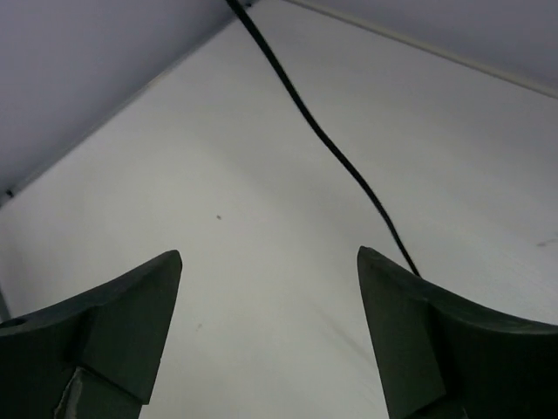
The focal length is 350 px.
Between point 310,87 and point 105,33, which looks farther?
point 105,33

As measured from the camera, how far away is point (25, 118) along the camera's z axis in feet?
1.945

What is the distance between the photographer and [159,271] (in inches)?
4.91

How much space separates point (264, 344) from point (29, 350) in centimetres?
32.9

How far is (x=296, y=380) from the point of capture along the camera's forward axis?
0.343 metres

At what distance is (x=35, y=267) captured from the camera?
0.501m

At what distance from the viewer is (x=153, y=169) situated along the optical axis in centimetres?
53.9

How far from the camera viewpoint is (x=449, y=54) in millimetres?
510

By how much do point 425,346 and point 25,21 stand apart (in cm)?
69.8

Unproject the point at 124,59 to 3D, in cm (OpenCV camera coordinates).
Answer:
(-29.6, -28.8, 64.6)

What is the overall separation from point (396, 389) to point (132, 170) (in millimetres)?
538

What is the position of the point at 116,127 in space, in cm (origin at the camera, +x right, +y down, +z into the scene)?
(-29.5, -15.1, 61.5)

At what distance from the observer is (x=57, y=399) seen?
69 millimetres

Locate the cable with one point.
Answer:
(340, 157)

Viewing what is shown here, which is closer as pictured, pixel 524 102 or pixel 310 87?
pixel 524 102

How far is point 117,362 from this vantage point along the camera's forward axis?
0.093m

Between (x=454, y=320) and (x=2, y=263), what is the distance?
64.8 cm

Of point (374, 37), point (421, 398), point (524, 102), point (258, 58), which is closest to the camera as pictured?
point (421, 398)
